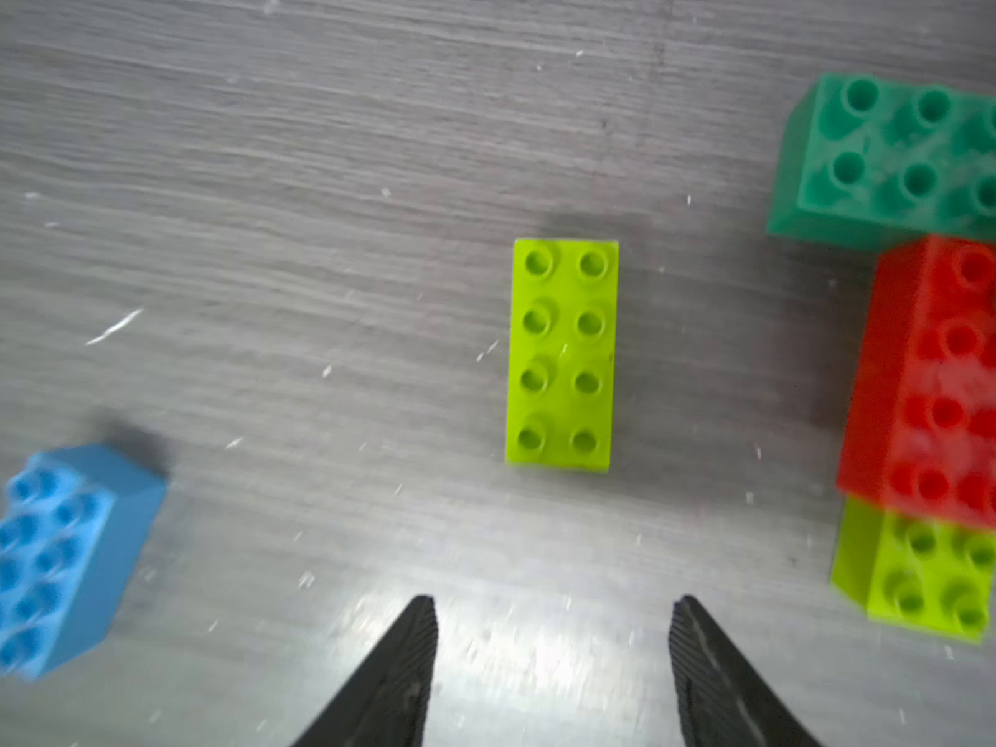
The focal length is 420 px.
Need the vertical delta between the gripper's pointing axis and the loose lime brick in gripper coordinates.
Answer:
Up: 37 millimeters.
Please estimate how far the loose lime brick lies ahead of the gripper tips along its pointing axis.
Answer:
54 millimeters.
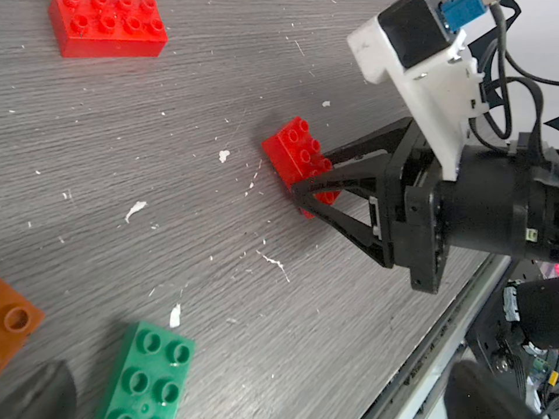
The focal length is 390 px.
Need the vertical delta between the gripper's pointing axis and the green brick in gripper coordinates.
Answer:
Down: 80 millimeters.
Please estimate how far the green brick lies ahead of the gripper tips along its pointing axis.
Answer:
45 millimeters.
